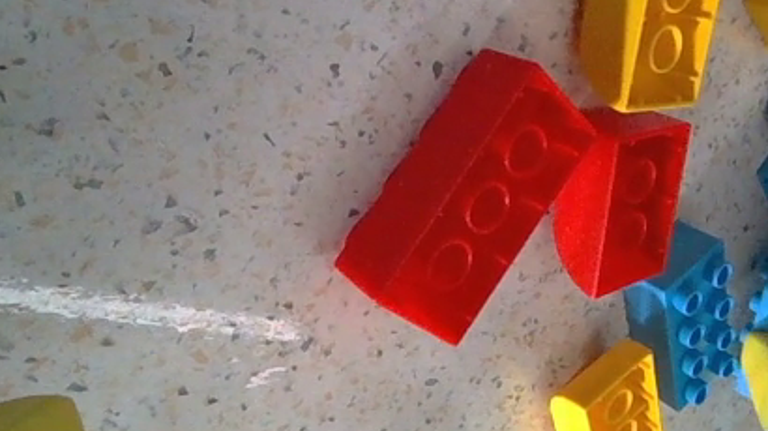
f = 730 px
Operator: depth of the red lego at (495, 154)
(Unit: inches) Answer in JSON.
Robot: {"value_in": 6.6}
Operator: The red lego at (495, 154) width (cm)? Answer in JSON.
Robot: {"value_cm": 3.6}
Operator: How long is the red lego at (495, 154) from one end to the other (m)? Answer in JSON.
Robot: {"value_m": 0.063}
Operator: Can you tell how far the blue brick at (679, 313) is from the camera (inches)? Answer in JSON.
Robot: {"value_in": 9.7}
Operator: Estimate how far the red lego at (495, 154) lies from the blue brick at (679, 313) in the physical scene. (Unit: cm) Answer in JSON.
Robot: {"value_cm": 11.7}
